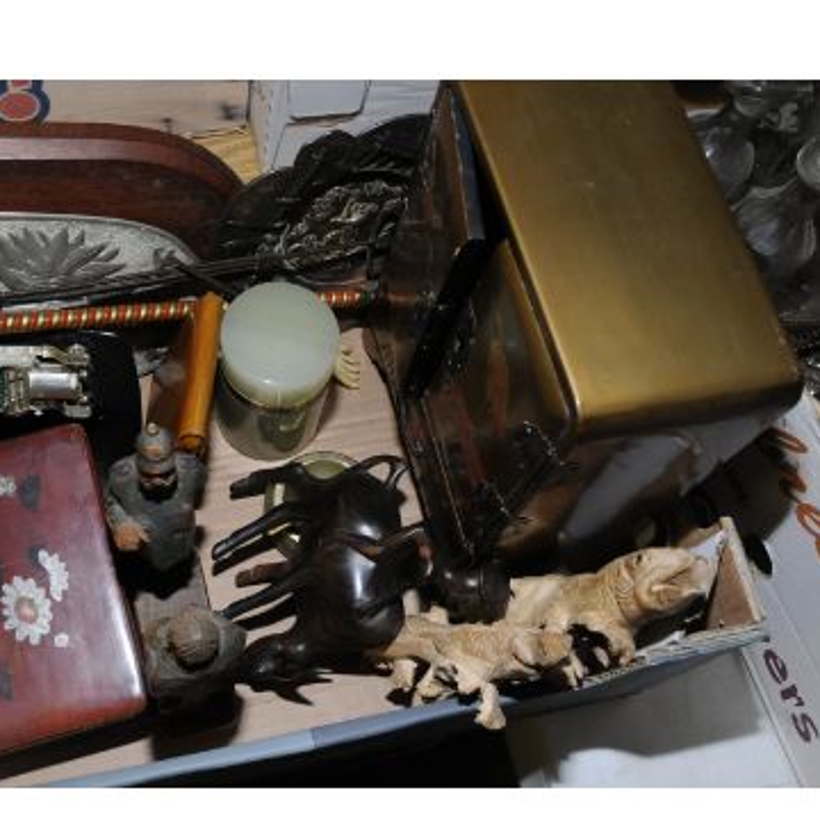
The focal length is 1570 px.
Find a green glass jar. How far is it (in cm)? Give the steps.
Pixel: (274, 370)
Edges: (263, 458), (288, 283)
Size in the image = sqrt((288 - 263)^2 + (458 - 283)^2) = 177 px
True size: about 10.4 cm
Depth = focal length * true size / size in the image = 1570 * 10.4 / 177 = 92.2 cm
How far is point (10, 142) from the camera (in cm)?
85.4
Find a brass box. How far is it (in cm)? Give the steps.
Pixel: (568, 320)
Edges: (568, 561), (572, 83)
Size in the image = sqrt((572 - 568)^2 + (561 - 83)^2) = 478 px
True size: about 24.1 cm
Depth = focal length * true size / size in the image = 1570 * 24.1 / 478 = 79.2 cm
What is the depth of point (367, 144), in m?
0.918
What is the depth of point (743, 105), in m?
0.928
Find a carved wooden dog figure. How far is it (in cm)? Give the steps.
Pixel: (613, 597)
Edges: (504, 618), (716, 572)
Size in the image = sqrt((716 - 504)^2 + (618 - 572)^2) = 217 px
True size: about 11.0 cm
Depth = focal length * true size / size in the image = 1570 * 11.0 / 217 = 79.6 cm
